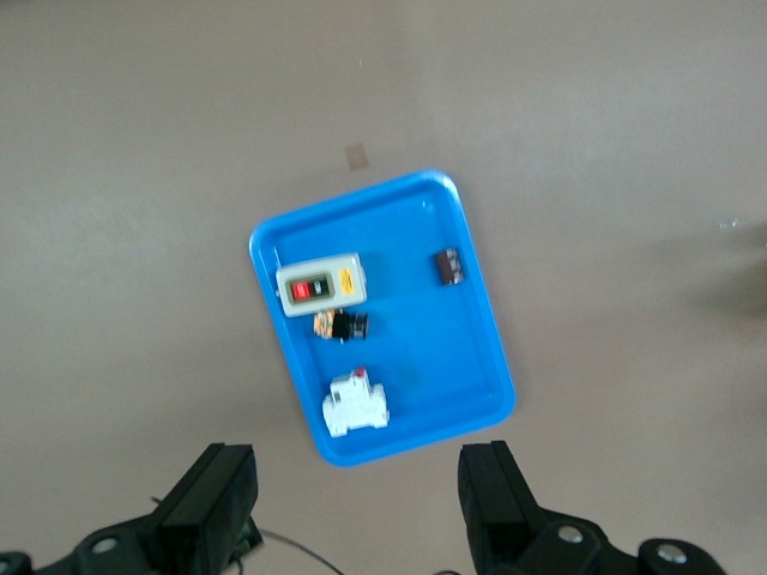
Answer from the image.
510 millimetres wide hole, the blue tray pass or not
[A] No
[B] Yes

B

